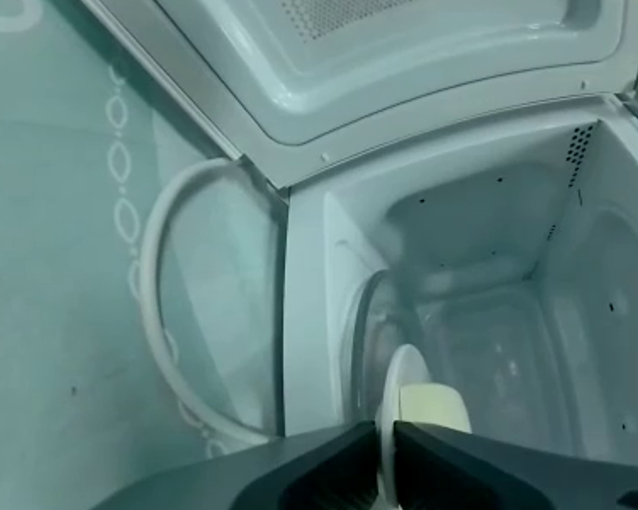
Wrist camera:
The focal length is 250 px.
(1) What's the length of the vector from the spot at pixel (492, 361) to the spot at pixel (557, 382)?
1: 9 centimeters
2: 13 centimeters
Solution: 1
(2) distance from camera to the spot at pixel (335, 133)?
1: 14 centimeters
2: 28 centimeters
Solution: 1
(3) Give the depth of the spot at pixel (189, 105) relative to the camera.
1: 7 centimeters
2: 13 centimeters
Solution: 2
